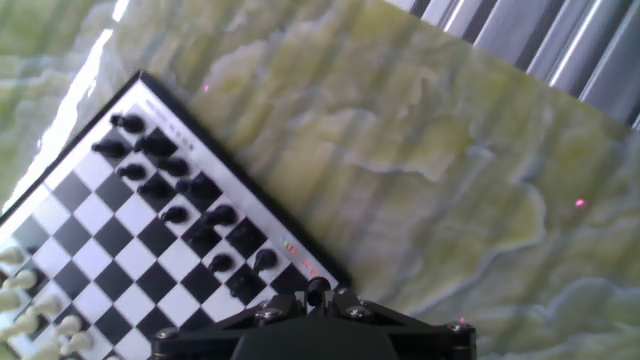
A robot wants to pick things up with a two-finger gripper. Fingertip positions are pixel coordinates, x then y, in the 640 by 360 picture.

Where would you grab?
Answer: [[244, 263], [288, 256]]

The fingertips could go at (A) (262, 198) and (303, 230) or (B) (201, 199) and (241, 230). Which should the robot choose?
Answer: B

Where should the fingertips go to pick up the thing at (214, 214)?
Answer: [[205, 226], [237, 205]]

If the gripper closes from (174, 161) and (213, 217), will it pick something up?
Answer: No

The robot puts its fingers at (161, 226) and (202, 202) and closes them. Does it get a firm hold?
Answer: No

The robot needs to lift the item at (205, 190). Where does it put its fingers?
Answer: [[180, 202], [216, 175]]

